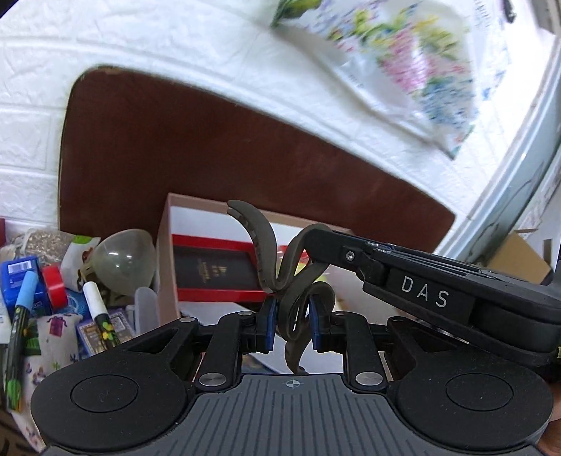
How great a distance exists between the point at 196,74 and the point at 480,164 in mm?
761

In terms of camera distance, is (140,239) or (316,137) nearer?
(140,239)

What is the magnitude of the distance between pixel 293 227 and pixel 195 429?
356mm

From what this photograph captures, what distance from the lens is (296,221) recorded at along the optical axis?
38.7cm

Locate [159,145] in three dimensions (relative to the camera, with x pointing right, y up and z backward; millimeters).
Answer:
(-128, 87, -253)

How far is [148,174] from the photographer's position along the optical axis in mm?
266

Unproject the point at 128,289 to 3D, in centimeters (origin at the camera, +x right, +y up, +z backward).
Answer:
(-17.5, -6.8, -26.5)

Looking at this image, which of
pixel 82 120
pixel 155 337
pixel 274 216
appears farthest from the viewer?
pixel 274 216

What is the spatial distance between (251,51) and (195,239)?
239 mm

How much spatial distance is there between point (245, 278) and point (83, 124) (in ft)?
0.865

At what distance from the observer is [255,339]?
0.093 m

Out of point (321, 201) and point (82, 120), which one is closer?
point (82, 120)

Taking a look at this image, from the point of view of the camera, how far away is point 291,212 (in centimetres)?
38.3

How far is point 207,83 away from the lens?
24.9cm

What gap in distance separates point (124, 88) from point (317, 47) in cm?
20.6

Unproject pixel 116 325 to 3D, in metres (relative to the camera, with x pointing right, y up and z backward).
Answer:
(-0.162, -0.093, -0.212)

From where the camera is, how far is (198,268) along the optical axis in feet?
1.018

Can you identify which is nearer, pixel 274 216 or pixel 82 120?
pixel 82 120

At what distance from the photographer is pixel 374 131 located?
380mm

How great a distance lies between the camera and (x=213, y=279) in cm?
30.6

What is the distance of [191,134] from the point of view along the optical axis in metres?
0.260

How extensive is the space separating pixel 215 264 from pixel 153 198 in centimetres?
11.3

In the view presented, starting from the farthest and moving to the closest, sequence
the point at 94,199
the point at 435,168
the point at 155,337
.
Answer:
the point at 435,168, the point at 94,199, the point at 155,337
